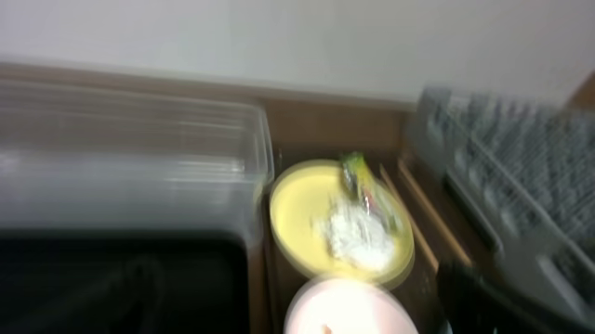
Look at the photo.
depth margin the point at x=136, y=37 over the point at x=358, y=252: 164 mm
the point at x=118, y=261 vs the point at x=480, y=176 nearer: The point at x=118, y=261
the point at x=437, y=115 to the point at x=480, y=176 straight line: 141 mm
